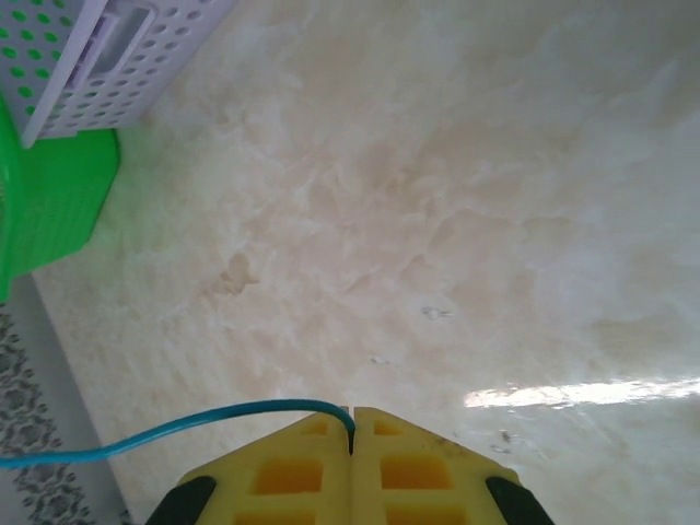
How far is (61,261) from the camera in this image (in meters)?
0.557

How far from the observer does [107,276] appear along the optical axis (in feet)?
1.555

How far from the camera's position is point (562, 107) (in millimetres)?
161

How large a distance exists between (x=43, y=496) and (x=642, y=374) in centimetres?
81.6

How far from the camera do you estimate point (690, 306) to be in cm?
15.2

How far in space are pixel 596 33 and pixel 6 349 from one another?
83.5cm

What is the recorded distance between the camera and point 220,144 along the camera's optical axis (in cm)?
29.2

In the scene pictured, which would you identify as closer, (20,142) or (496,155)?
(496,155)

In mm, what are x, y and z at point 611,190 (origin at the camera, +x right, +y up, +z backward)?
(97, 28, -158)

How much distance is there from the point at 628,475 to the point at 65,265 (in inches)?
24.50

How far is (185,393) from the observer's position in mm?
429

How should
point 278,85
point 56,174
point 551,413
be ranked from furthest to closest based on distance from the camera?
point 56,174
point 278,85
point 551,413

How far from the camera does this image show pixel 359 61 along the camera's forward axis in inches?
8.24

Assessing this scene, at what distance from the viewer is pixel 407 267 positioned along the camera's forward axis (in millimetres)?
223

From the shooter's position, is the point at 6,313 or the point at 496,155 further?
the point at 6,313

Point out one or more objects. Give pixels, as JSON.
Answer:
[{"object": "single thin blue wire", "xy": [195, 420]}]

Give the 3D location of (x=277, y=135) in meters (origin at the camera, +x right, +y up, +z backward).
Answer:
(-0.044, 0.079, -0.256)

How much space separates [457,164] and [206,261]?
0.736ft
